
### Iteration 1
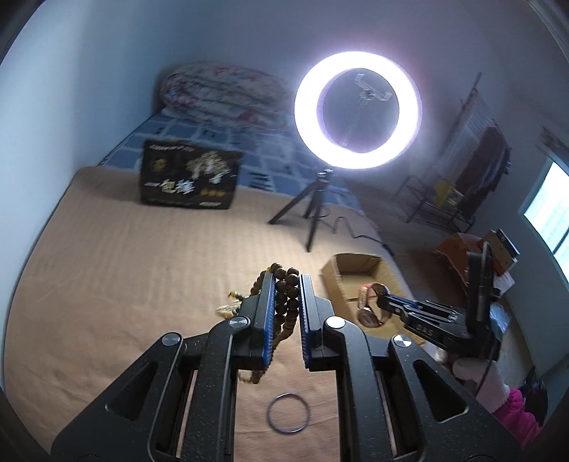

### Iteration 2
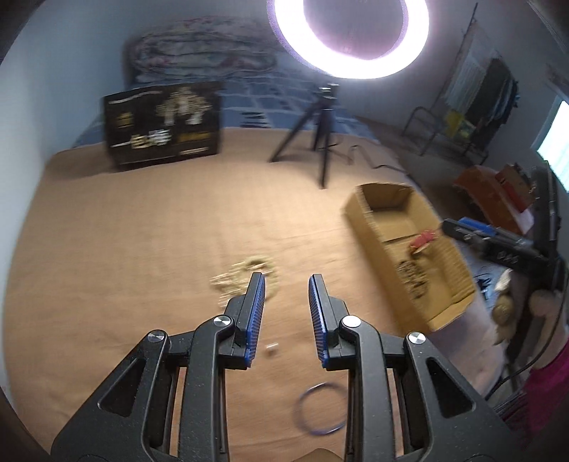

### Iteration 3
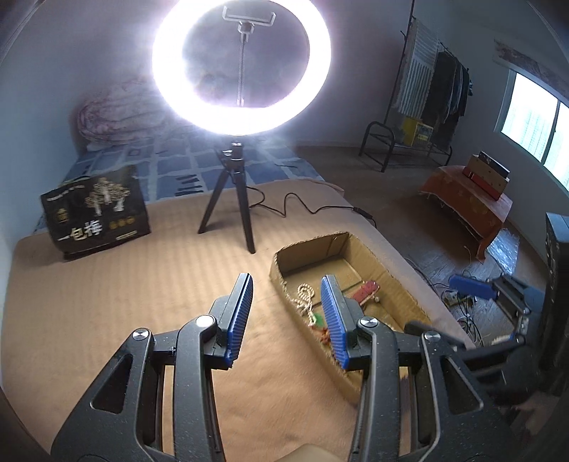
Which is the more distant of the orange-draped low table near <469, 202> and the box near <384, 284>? the orange-draped low table
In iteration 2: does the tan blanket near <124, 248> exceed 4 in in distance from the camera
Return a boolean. true
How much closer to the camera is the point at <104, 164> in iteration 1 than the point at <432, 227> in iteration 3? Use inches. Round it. 27 in
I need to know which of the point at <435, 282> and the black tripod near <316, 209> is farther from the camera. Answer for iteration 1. the point at <435, 282>
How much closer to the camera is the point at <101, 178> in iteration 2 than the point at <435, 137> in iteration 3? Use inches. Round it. 61 in
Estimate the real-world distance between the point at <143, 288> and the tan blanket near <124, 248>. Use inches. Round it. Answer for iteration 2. about 3 in
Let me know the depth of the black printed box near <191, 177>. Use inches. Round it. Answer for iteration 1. about 18 in
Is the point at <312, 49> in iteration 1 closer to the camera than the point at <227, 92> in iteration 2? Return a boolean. false
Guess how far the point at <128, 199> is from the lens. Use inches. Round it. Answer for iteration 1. about 17 in
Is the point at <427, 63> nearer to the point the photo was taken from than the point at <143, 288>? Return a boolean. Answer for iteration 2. false
